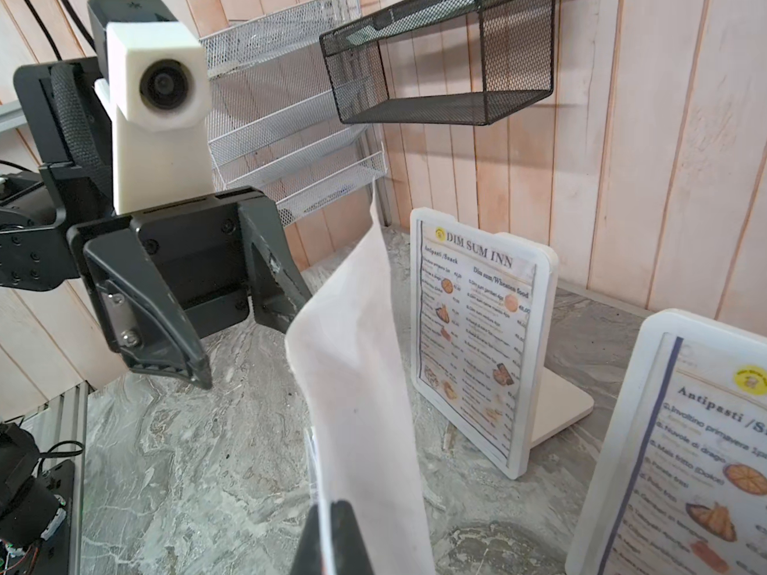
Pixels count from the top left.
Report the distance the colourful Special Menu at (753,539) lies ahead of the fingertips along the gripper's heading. 2.6 in
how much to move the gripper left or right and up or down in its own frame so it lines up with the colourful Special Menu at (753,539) Right 8.4 in, down 4.0 in
